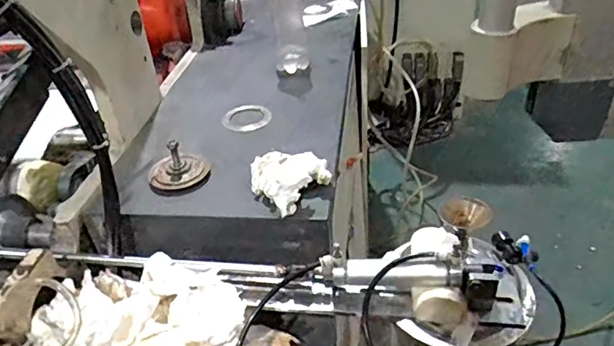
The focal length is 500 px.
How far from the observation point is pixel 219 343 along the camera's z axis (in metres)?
0.659

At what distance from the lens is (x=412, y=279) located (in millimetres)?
706

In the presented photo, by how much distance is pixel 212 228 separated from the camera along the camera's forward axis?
0.790m

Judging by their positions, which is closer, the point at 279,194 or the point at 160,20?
the point at 279,194

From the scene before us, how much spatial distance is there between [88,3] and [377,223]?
1.761m

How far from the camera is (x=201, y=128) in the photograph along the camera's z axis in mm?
977

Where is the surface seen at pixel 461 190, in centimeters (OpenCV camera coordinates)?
(71.5, 8.0, 234.6)

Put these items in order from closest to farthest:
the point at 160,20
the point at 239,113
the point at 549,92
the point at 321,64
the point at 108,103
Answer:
the point at 549,92
the point at 108,103
the point at 239,113
the point at 321,64
the point at 160,20

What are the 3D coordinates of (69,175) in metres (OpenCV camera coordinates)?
(-0.448, 0.005, 0.933)

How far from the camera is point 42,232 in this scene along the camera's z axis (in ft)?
2.810

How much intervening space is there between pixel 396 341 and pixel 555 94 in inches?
47.93

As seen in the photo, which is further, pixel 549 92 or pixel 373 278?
pixel 373 278

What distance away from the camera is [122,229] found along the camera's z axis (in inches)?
31.01

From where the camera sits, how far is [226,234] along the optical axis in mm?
791

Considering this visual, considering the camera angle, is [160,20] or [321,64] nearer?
[321,64]

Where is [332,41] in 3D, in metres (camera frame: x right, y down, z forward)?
(0.066, -0.344, 1.320)

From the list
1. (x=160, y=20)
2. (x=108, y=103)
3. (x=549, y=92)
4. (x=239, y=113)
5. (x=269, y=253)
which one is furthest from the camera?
(x=160, y=20)

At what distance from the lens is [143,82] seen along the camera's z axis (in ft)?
3.315

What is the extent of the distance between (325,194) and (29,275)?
442mm

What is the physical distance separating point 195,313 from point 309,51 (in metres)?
0.722

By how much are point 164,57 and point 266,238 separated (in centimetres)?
94.6

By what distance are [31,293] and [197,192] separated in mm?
285

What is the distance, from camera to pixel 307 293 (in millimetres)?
741
